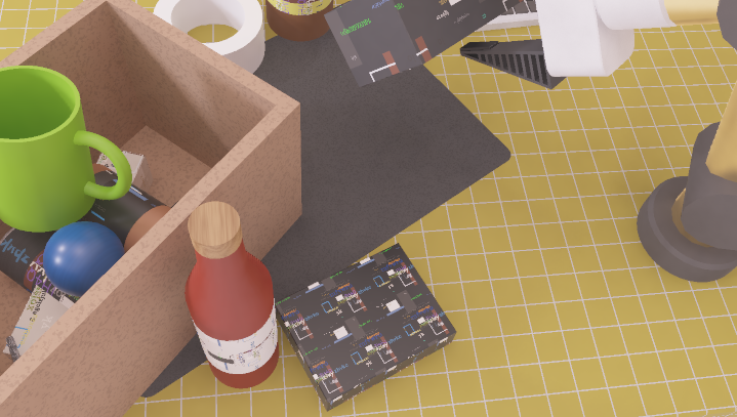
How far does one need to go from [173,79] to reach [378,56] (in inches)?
7.53

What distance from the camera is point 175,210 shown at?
0.493 meters

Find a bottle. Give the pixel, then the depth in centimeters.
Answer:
[231, 299], 46.8 centimeters

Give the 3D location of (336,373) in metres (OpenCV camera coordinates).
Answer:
(-0.026, 0.136, 0.587)

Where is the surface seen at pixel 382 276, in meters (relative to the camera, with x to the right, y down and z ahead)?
(0.013, 0.060, 0.635)

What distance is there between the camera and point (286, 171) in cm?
60.1

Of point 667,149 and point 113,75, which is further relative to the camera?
point 667,149

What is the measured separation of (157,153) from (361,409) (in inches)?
12.73

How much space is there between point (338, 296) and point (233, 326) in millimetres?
152

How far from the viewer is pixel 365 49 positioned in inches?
21.53

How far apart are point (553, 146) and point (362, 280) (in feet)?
0.902

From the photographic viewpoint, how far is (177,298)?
55.2cm

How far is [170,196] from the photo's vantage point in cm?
69.1

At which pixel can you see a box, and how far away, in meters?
[422,14], 0.524 meters

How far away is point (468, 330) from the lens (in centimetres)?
64.6

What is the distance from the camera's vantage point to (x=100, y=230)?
53.4cm

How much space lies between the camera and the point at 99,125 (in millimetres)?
668

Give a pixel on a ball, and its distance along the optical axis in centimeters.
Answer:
(80, 256), 51.6 centimeters

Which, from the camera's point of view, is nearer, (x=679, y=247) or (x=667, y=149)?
(x=679, y=247)
